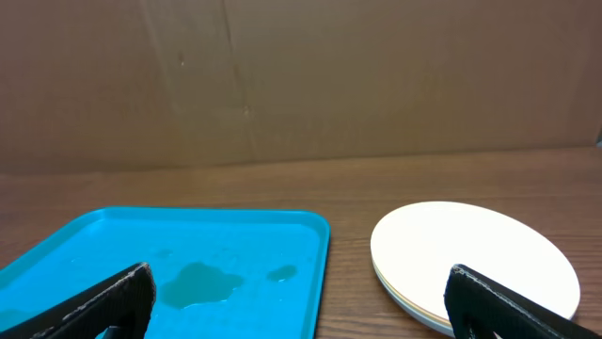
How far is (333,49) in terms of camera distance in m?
0.531

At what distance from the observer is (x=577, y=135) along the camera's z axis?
533 mm

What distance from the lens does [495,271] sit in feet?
1.013

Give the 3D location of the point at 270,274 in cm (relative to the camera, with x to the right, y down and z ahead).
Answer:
(-3.2, 12.2, 34.9)

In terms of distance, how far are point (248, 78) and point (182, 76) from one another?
132mm

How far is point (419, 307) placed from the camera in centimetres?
26.2

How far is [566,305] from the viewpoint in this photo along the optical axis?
25.1cm

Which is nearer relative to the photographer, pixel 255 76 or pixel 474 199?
pixel 474 199

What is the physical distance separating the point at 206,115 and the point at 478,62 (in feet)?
1.657

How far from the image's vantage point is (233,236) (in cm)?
42.2

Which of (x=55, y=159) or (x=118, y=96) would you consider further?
(x=55, y=159)

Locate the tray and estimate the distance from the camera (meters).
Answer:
[114,246], 0.435 meters

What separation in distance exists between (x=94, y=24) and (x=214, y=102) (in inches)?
10.14

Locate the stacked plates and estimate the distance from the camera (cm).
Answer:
[475, 254], 33.2 cm

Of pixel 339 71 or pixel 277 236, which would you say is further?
pixel 339 71

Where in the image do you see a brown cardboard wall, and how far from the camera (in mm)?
(301,76), 561 mm

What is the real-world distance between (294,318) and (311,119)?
0.387 meters

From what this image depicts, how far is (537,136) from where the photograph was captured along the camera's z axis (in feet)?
1.785

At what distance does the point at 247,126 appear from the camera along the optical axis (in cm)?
62.0

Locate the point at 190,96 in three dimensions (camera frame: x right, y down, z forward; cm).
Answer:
(-21.4, -14.2, 60.5)
